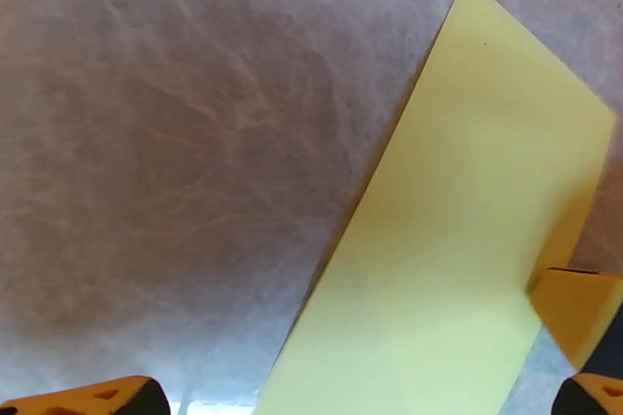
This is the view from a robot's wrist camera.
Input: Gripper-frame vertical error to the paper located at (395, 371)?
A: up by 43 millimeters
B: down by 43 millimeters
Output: B
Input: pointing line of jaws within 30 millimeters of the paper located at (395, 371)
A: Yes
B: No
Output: B
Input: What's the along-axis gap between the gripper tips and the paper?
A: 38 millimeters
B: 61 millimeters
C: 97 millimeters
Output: A
